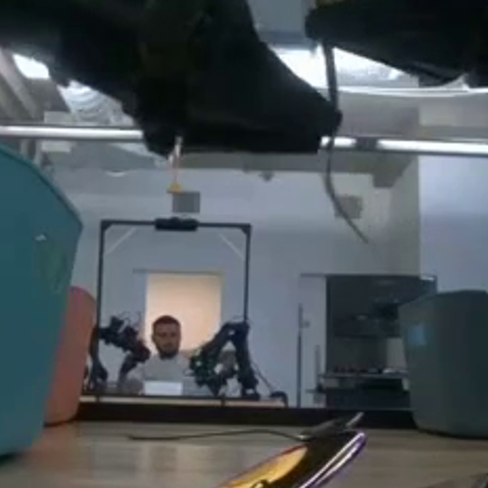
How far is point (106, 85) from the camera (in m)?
0.338
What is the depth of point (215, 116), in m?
0.321
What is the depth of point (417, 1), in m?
0.330
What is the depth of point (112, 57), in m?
0.325
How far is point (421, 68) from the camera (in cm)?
35.6
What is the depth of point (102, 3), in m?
0.318
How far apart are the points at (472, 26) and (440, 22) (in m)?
0.023
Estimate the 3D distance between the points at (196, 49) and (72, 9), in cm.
6.6
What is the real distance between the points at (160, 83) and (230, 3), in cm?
5.0
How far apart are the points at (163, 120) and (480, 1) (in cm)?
17.2
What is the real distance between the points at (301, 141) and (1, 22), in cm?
16.2
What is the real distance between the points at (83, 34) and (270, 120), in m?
0.096
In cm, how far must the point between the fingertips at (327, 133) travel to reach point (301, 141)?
2.0
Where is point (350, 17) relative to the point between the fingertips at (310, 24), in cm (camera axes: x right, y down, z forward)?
1.9, 0.1, -0.9
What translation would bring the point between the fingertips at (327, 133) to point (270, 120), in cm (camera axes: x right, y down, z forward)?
-3.1, 0.3, -3.4
